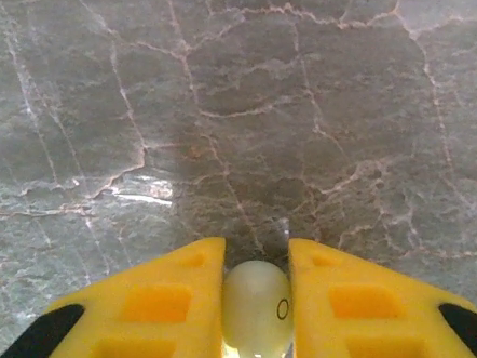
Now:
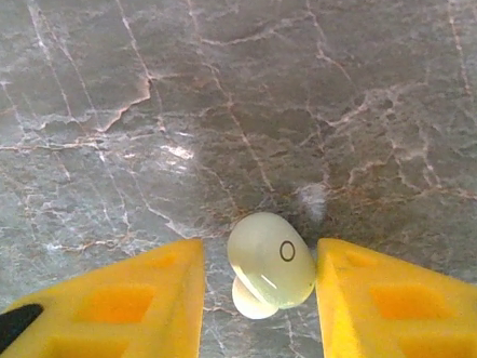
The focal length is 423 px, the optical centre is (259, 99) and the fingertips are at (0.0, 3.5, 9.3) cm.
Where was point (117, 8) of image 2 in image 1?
[114, 79]
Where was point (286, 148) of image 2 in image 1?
[280, 214]
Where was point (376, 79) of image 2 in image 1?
[367, 152]
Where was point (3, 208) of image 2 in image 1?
out of view
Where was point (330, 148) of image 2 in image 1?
[322, 214]
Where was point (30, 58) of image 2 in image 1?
[16, 125]
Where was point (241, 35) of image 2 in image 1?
[240, 109]
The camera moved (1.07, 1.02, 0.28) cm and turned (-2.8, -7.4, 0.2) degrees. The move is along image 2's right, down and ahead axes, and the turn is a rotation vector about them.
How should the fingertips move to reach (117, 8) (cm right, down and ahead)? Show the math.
In image 1: (114, 79)
Lens distortion: small
With the camera's turn undone = (114, 79) rotated by (2.8, 7.4, -0.2) degrees = (172, 60)
Shift in x = 172 - 117 = 55 px
Pixels from centre = 172 - 259 = -87 px
Depth = (focal length · move right - pixels from centre · move ahead) / shift = (423 · 1.07 - (-87) · 0.28) / 55 = (452.61 - (-24.36)) / 55 = 476.97 / 55 = 8.7 cm
Right of the camera = (x - centre x) · depth / focal length = (117 - 259) · 8.7 / 423 = -2.9 cm
Down from the camera = (y - centre y) · depth / focal length = (8 - 99) · 8.7 / 423 = -1.9 cm
Offset = (right, down, depth) - fingertips = (-2.9, -1.9, 8.7) - (0.0, 3.5, 9.3) = (-2.9, -5.4, -0.6) cm
If I closed now, would that point be between the fingertips? no
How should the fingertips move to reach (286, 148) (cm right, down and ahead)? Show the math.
In image 1: (280, 214)
Lens distortion: small
With the camera's turn undone = (280, 214) rotated by (2.8, 7.4, -0.2) degrees = (335, 193)
Shift in x = 335 - 286 = 49 px
Pixels from centre = 335 - 259 = 76 px
Depth = (focal length · move right - pixels from centre · move ahead) / shift = (423 · 1.07 - 76 · 0.28) / 49 = (452.61 - 21.28) / 49 = 431.33 / 49 = 8.8 cm
Right of the camera = (x - centre x) · depth / focal length = (286 - 259) · 8.8 / 423 = 0.6 cm
Down from the camera = (y - centre y) · depth / focal length = (148 - 99) · 8.8 / 423 = 1.0 cm
Offset = (right, down, depth) - fingertips = (0.6, 1.0, 8.8) - (0.0, 3.5, 9.3) = (0.6, -2.5, -0.5) cm
If I closed now, would that point be between the fingertips? no
